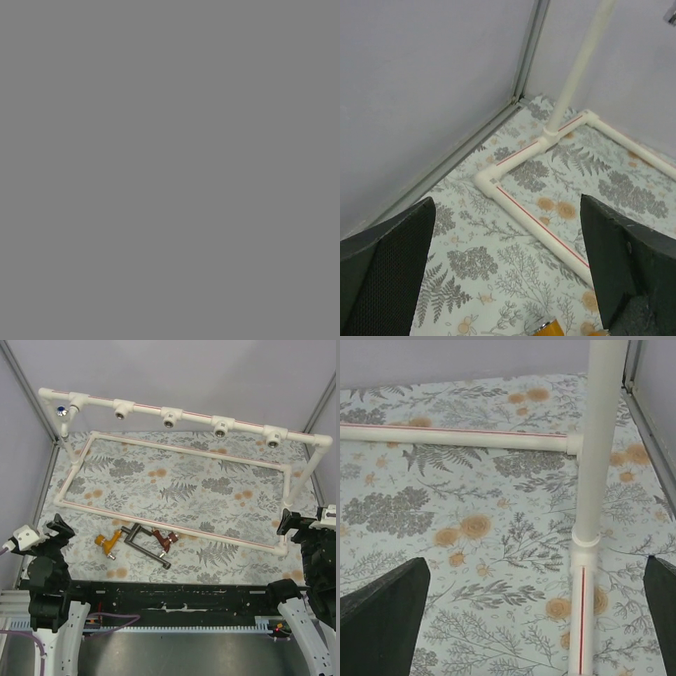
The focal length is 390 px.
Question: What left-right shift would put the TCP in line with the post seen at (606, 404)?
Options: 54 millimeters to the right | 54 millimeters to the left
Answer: 54 millimeters to the right

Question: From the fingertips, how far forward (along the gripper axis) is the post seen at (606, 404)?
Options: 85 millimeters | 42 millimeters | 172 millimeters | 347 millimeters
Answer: 172 millimeters

